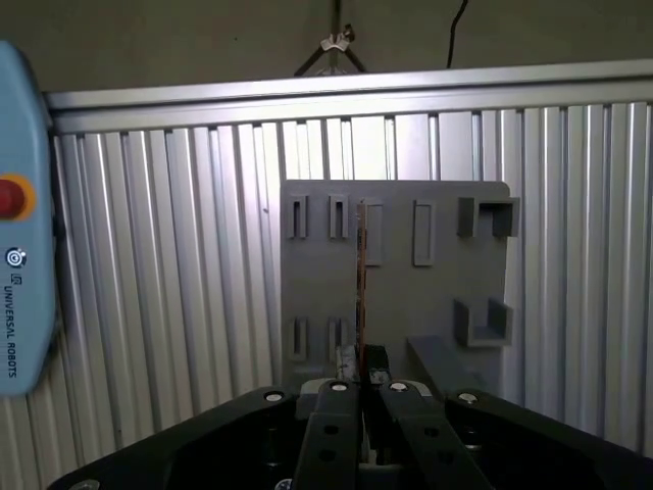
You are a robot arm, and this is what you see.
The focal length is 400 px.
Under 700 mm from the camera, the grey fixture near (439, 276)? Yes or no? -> Yes.
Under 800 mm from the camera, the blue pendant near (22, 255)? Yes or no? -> Yes.
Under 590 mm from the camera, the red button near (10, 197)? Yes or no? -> Yes.
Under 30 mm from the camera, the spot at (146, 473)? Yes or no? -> No.
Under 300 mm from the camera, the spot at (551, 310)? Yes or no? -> No.
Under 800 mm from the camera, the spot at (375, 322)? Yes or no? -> Yes.
